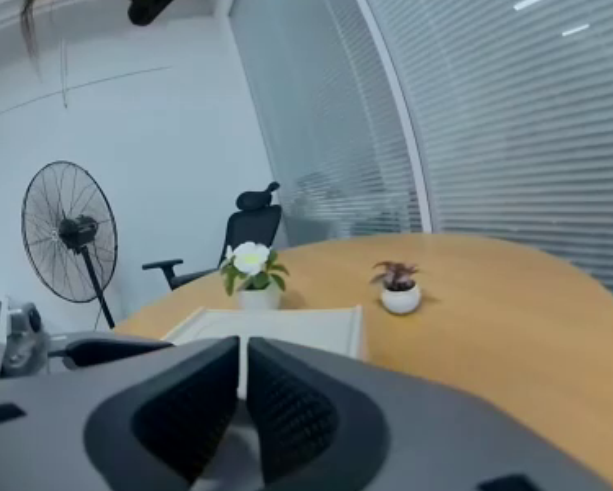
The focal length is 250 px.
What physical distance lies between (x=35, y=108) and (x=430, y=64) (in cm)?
241.7

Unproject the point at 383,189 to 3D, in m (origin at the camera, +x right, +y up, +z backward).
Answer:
(0.290, 0.205, -0.915)

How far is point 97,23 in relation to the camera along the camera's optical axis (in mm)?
1068

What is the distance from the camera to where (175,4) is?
1333 millimetres

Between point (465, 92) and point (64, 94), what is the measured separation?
7.681 feet

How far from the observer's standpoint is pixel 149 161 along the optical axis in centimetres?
141.5

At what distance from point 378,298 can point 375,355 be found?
157 millimetres

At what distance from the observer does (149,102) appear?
1.359 meters

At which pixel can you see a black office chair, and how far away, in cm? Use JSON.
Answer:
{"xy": [250, 225], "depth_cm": 138.8}

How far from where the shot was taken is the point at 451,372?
271 mm

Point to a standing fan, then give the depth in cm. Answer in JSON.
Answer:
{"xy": [69, 231], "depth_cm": 94.7}

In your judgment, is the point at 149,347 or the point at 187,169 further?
the point at 187,169

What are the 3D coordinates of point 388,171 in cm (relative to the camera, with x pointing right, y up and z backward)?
(29.7, 25.8, -86.3)

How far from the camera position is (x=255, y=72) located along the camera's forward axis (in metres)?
1.356

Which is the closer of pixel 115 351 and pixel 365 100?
pixel 115 351

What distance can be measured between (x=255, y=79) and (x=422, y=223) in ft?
4.464

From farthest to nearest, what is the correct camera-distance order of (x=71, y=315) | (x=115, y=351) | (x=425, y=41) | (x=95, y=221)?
(x=71, y=315)
(x=95, y=221)
(x=425, y=41)
(x=115, y=351)

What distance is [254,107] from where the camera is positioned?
5.100 ft

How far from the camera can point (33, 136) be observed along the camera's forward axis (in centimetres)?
100.3
